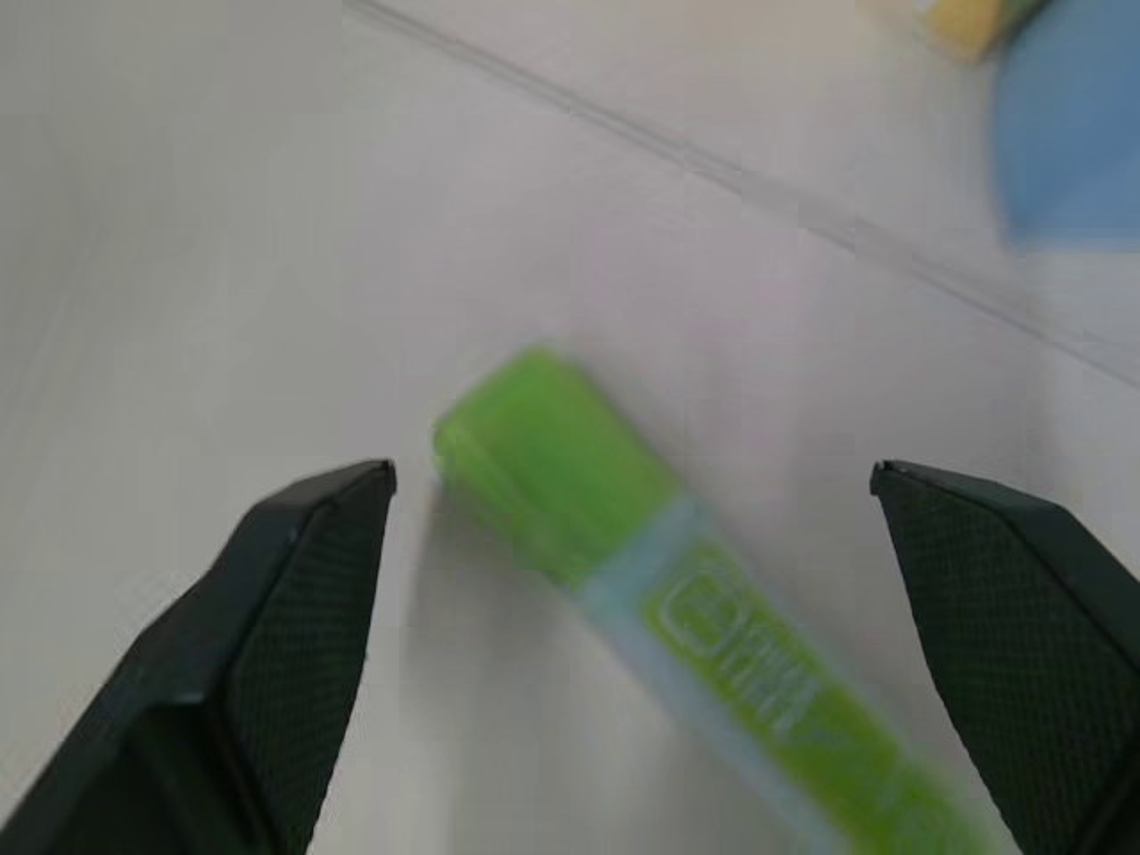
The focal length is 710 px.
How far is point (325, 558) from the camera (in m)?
0.073
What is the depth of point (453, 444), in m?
0.111
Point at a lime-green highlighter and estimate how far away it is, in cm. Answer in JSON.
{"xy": [537, 453], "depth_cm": 11.1}
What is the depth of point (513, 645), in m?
0.108
